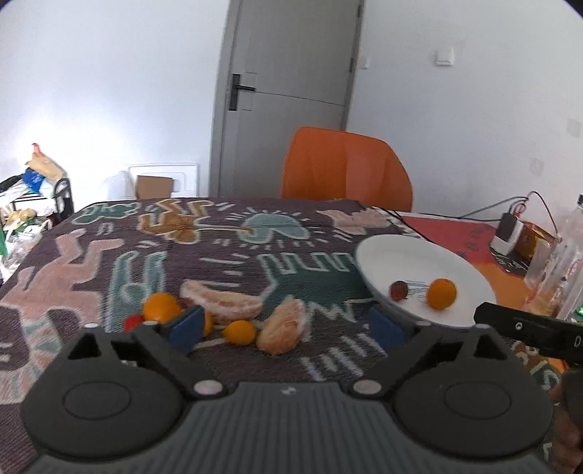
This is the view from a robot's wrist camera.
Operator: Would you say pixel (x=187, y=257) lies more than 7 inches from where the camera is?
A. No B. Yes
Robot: B
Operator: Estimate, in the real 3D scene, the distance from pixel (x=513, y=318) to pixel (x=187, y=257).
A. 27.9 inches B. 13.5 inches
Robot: B
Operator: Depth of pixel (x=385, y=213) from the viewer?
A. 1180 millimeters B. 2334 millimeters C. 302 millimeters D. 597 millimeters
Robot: D
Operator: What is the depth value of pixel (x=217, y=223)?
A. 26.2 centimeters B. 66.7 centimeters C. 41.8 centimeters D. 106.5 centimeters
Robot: C
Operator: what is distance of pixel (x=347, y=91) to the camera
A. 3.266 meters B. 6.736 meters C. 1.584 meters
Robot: C
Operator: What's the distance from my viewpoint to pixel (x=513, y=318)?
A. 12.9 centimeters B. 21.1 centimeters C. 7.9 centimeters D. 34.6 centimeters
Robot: A
